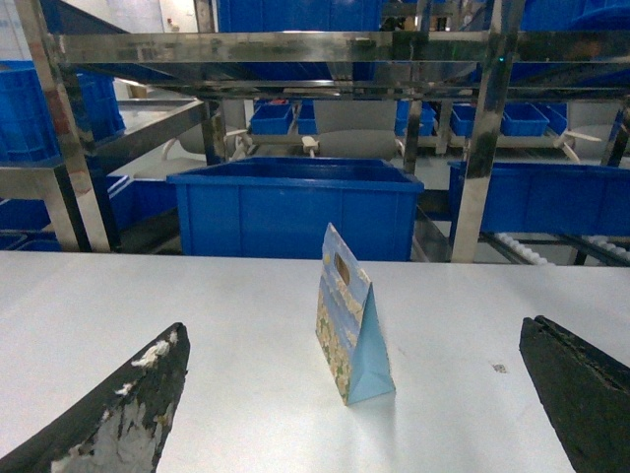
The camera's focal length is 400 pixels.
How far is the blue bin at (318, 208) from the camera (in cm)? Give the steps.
Physical size ≈ 43.1 cm
Opposite edges: (180, 206), (415, 211)
Size in the image = √((415 - 180)² + (211 - 206)²) = 235 px
Distance from the camera = focal length × physical size / size in the image = 400 × 43.1 / 235 = 73.4 cm
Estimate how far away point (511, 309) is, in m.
0.56
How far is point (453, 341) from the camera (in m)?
0.50
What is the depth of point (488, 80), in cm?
54.2
